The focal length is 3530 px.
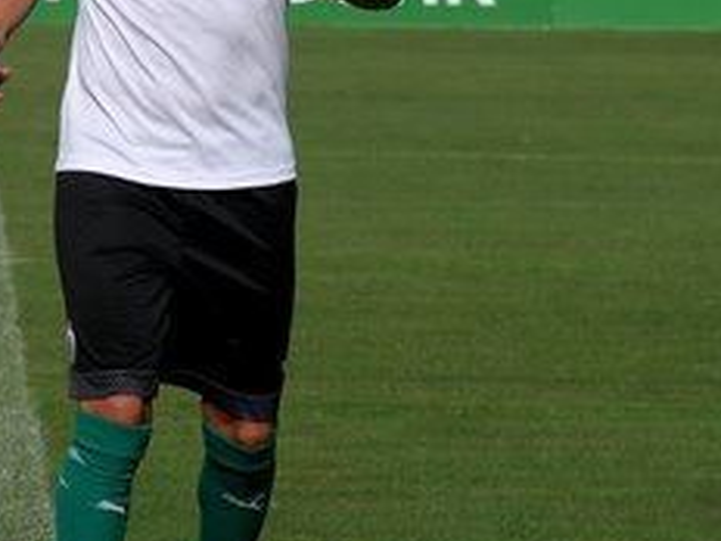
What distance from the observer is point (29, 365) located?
11.1 metres

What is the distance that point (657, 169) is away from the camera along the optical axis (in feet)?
60.0

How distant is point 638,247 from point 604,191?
92.3 inches

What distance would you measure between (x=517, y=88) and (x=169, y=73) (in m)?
17.9

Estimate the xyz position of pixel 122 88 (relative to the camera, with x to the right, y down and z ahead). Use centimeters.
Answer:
(-42, -32, 630)

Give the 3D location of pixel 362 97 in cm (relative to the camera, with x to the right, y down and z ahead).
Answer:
(1, -112, 2303)

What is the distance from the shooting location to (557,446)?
9.83 metres

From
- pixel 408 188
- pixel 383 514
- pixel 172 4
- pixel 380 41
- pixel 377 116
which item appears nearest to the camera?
pixel 172 4

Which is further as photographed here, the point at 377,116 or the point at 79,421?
the point at 377,116

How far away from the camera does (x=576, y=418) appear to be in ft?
33.9

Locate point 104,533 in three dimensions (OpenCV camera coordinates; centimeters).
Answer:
(-45, 46, 624)

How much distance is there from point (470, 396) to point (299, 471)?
1468 millimetres

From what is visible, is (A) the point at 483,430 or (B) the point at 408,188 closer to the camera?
(A) the point at 483,430

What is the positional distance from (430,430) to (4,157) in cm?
843

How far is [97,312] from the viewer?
624 cm

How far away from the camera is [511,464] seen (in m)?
9.50

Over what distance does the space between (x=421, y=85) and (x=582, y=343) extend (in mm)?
12475

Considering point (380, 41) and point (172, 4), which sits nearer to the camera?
point (172, 4)

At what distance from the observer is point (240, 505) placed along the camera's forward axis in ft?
21.5

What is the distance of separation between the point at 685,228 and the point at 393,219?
1.28 m

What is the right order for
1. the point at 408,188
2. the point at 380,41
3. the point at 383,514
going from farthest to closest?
the point at 380,41
the point at 408,188
the point at 383,514

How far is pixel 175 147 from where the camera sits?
629 centimetres

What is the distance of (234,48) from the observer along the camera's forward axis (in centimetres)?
631
